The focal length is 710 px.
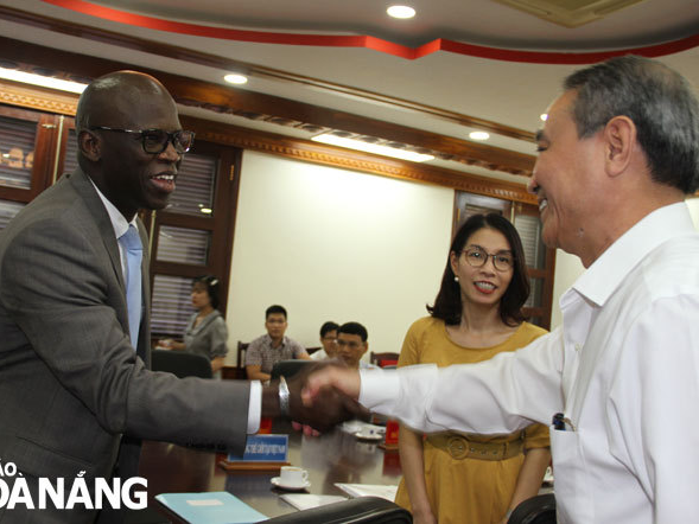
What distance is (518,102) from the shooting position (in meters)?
5.56

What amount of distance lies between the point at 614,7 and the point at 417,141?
2904mm

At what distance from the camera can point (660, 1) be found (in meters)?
3.83

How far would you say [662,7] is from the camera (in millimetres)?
3900

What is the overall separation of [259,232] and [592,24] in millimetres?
3980

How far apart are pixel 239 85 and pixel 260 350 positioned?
2.27m

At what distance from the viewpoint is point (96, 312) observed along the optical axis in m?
1.50

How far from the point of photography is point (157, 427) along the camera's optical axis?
149 centimetres

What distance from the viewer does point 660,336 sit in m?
0.91

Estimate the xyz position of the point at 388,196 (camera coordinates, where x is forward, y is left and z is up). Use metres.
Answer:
(8.02, -0.44, 0.74)

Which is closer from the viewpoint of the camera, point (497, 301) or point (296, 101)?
point (497, 301)

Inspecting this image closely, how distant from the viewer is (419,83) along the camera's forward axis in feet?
17.4

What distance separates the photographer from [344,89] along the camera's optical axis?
5.59m

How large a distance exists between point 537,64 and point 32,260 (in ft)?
12.7

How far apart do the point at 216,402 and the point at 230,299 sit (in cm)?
559

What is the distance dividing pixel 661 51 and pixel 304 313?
432 centimetres

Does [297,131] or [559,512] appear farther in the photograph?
[297,131]

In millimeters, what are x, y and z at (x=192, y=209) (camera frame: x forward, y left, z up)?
(6878, 1509, 509)

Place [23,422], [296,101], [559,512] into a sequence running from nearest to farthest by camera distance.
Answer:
[559,512]
[23,422]
[296,101]

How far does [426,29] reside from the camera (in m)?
4.51

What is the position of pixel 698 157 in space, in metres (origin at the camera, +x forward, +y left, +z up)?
(1.18, -0.58, 0.18)

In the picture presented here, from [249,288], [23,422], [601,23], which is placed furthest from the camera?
[249,288]

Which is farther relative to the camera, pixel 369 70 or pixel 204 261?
pixel 204 261
